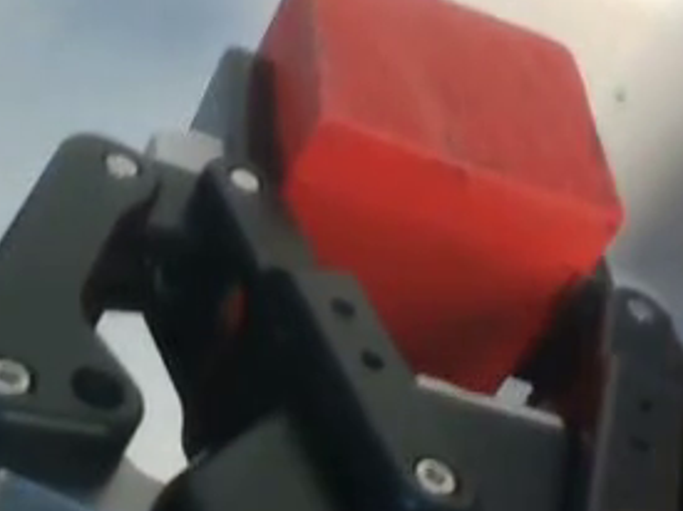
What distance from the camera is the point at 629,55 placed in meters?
0.341

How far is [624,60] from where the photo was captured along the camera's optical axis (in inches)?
13.47

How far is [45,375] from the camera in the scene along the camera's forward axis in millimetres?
149

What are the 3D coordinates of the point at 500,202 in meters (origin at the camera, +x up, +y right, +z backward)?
(0.007, 0.021, -0.200)

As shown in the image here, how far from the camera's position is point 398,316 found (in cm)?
20.9

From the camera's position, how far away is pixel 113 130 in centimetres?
34.6

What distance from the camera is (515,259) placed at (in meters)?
0.205

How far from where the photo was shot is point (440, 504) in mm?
139

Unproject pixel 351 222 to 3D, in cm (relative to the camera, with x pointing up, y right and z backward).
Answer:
(0.4, 0.1, -20.1)

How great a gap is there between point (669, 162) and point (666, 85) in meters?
0.021

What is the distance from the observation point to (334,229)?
0.660 feet

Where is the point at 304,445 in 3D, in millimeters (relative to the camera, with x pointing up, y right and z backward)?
(-19, -4, -153)

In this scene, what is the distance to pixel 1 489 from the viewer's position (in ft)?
0.477
